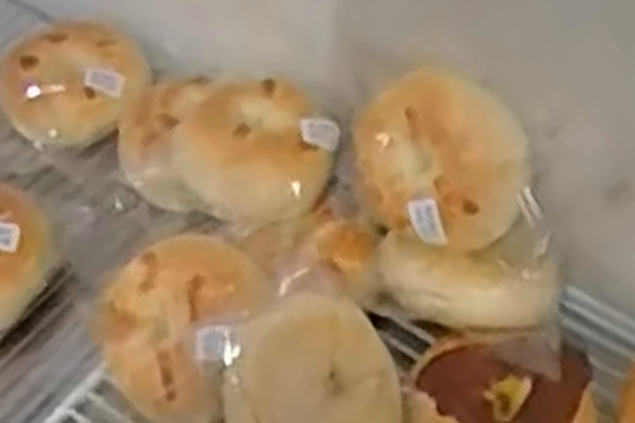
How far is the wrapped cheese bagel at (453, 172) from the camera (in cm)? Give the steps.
Opposite edges: (438, 69), (440, 249)
Real span ≈ 11.2 cm
Span in the image = √((440 - 438)² + (249 - 69)²) = 180 px
Focal length ≈ 1210 px
Distance = focal length × real span / span in the image = 1210 × 11.2 / 180 = 75.3 cm
